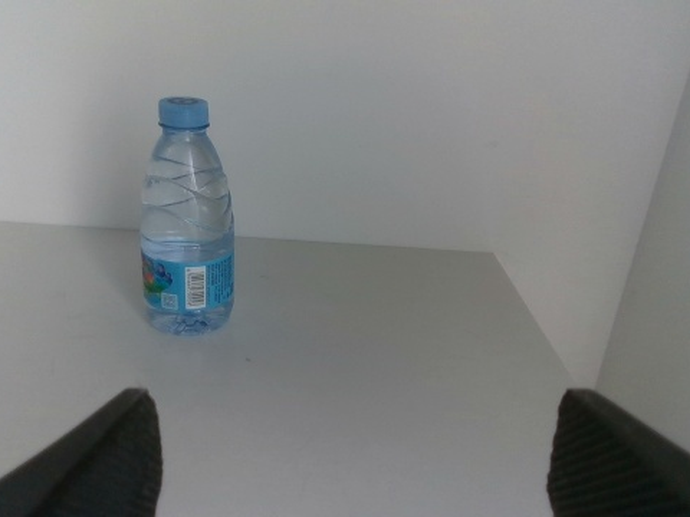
(1) Robot, how far forward along the approach axis is the bottle from your fingertips?
[a] 73 centimetres
[b] 50 centimetres
[c] 34 centimetres
Solution: c
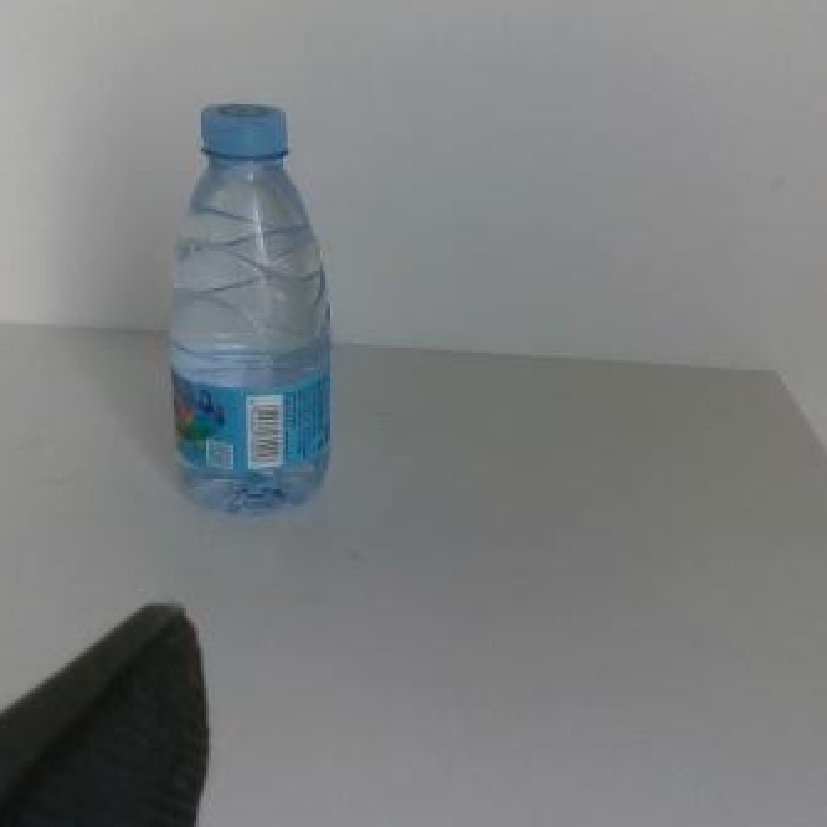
(2) Robot, how far forward along the approach axis is the bottle near column 252, row 316 from your fingertips?
[a] 34 centimetres
[b] 17 centimetres
Solution: a
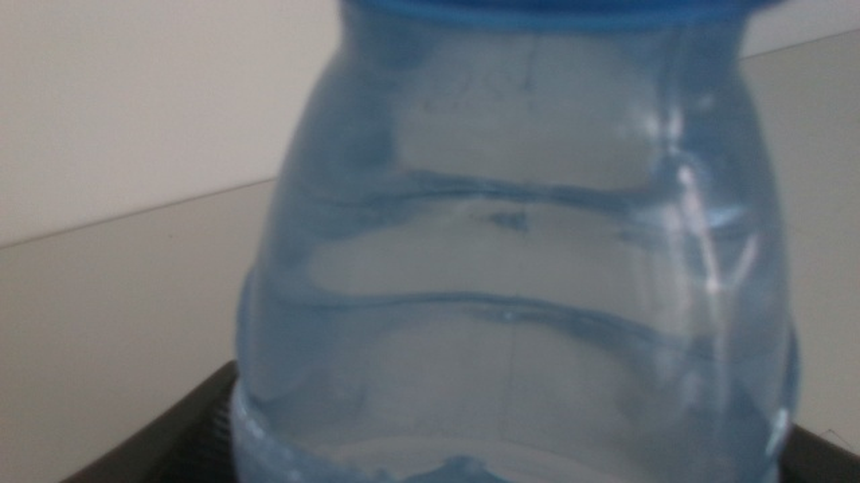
(3) Robot, how far forward along the approach axis is the bottle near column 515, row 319 from your fingertips?
[a] 12 centimetres
[b] 26 centimetres
[c] 3 centimetres
[d] 6 centimetres
Solution: a
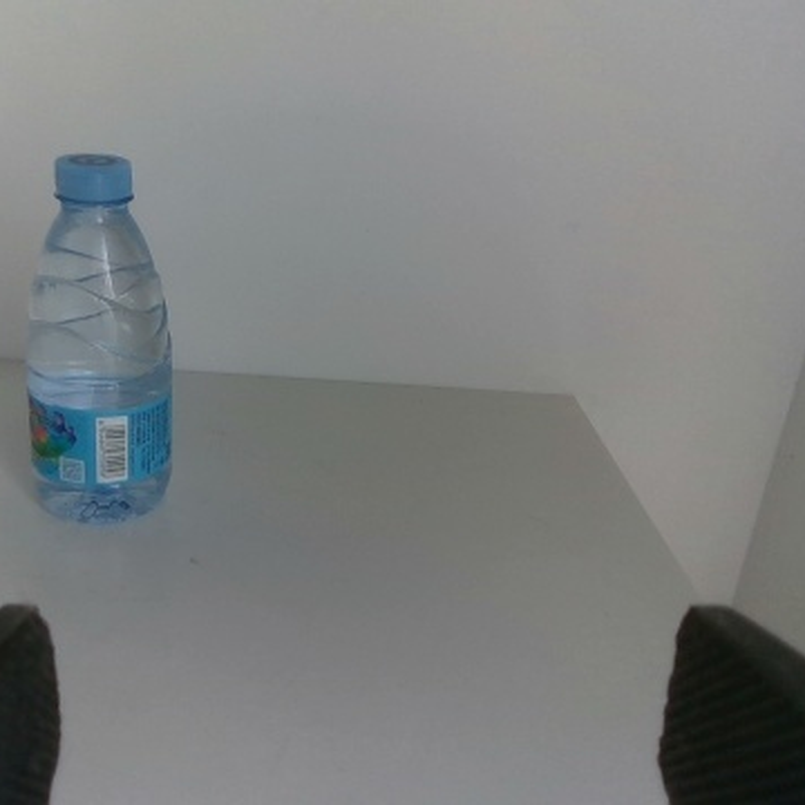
(4) Robot, how far forward along the approach axis is the bottle near column 99, row 338 from your fingertips?
[a] 34 centimetres
[b] 22 centimetres
Solution: a
